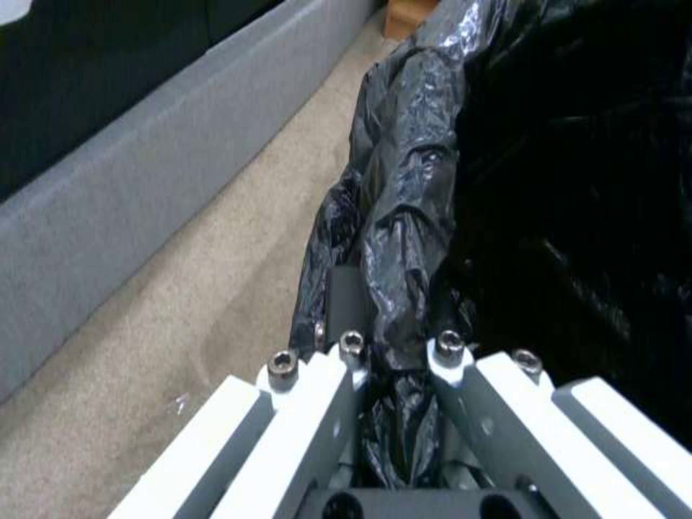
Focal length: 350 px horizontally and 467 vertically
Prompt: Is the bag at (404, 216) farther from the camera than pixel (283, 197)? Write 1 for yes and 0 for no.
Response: 0

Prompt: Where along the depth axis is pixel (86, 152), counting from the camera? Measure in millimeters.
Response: 413 millimeters.

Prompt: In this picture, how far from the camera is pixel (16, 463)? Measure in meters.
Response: 0.402 meters.

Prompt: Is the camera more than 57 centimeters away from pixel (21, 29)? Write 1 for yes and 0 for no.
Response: 0

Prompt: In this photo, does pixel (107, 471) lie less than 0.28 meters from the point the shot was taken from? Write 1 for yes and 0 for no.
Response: 0

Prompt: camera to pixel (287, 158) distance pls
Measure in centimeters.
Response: 73.9 centimeters.

